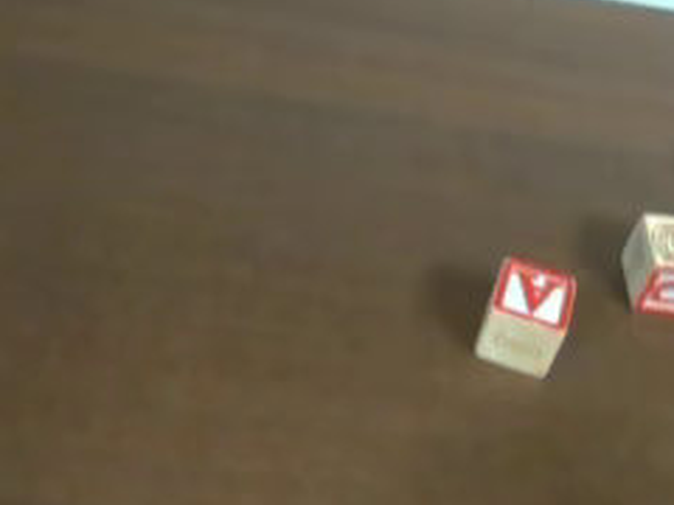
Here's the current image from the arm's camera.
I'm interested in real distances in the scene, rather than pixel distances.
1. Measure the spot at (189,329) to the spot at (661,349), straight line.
198 mm
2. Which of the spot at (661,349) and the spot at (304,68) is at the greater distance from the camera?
The spot at (304,68)
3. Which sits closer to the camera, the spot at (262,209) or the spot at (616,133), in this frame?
The spot at (262,209)
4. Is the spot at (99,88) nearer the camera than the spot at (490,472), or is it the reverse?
The spot at (490,472)
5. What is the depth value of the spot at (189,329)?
367 mm
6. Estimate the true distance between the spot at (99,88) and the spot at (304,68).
108 mm
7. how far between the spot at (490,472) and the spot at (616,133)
229 mm
